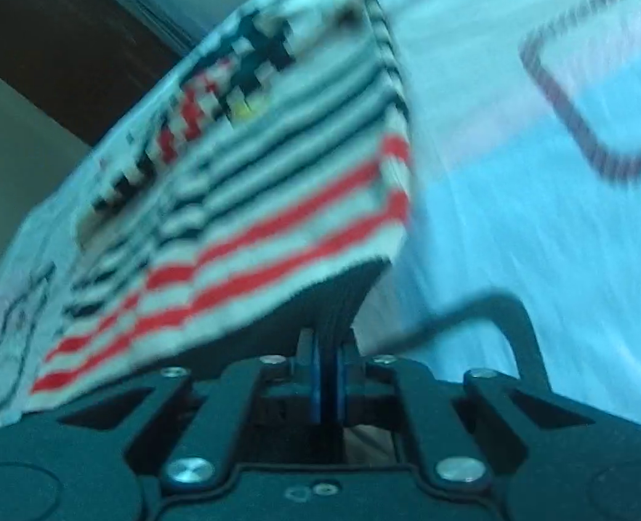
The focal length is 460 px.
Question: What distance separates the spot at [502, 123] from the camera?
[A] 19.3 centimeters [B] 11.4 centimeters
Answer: [A] 19.3 centimeters

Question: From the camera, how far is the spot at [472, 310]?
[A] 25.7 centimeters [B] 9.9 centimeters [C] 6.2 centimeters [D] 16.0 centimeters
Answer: [D] 16.0 centimeters

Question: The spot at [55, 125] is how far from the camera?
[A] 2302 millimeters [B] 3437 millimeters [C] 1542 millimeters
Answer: [A] 2302 millimeters

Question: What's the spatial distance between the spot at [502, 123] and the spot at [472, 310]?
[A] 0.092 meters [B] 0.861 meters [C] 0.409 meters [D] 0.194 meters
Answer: [A] 0.092 meters

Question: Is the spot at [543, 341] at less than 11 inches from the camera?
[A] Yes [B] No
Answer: [A] Yes

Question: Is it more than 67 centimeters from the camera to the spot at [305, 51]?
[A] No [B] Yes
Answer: [A] No

